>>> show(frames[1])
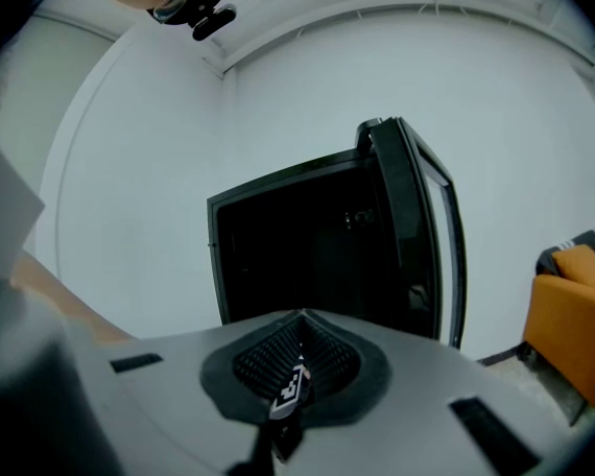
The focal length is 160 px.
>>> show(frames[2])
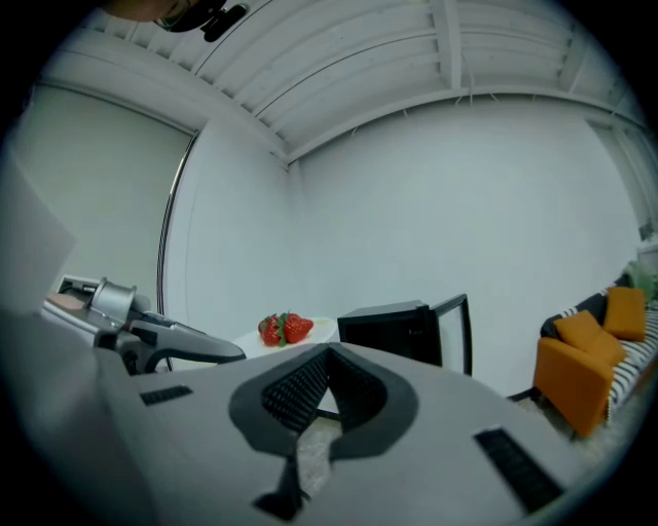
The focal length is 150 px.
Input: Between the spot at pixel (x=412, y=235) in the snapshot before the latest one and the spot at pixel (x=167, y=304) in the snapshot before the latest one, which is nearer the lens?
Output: That's the spot at pixel (x=412, y=235) in the snapshot before the latest one.
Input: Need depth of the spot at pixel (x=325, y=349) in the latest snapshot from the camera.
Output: Approximately 4.0 inches.
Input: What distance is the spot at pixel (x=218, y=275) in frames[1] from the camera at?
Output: The spot at pixel (x=218, y=275) in frames[1] sits about 12.7 inches away.
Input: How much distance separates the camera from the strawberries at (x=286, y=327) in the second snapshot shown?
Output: 7.3 inches.
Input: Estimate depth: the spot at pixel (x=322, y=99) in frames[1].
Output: It's roughly 29.9 inches from the lens.
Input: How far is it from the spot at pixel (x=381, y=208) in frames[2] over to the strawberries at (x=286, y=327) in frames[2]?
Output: It's about 48.3 inches.
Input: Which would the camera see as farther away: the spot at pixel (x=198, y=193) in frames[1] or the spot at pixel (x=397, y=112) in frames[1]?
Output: The spot at pixel (x=198, y=193) in frames[1] is further away.
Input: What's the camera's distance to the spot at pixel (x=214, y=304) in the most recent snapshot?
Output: It's 28.8 inches away.
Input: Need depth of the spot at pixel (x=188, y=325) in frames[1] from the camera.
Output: Close to 28.6 inches.
